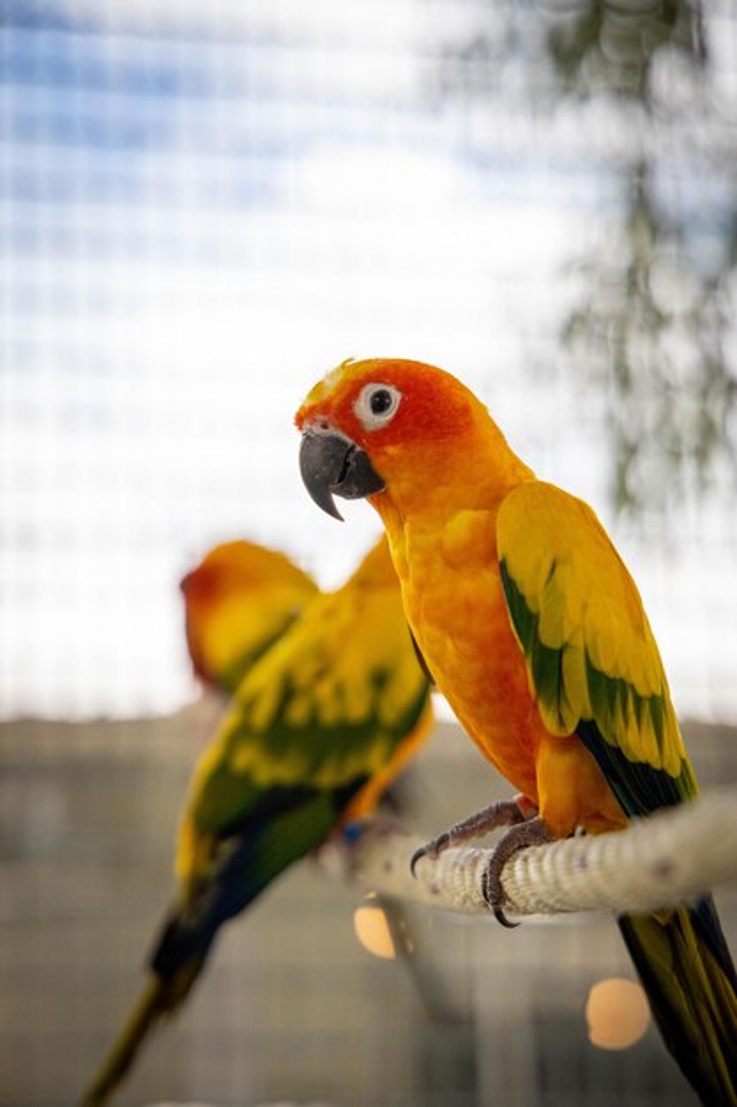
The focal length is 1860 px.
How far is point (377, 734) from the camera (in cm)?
66.8
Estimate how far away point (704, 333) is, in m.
0.720
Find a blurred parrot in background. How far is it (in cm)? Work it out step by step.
Position in the image: (283, 771)
Edges: (87, 1106), (395, 575)
Apparent size = √((395 − 87)² + (1106 − 575)²) = 614 px
True size ≈ 22.0 cm
Depth = focal length × true size / apparent size = 1860 × 22.0 / 614 = 66.6 cm
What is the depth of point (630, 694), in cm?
41.4
